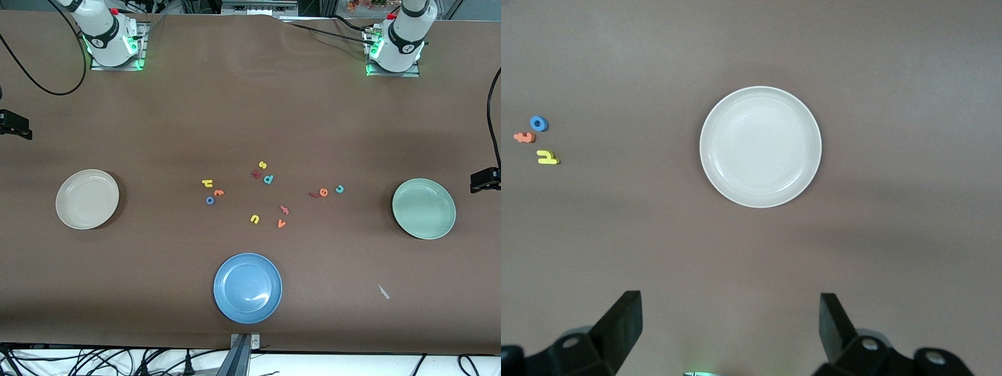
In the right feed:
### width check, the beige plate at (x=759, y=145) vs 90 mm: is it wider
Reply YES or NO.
YES

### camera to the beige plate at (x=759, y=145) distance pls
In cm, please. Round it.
About 51 cm

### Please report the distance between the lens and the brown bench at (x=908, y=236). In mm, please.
About 547 mm

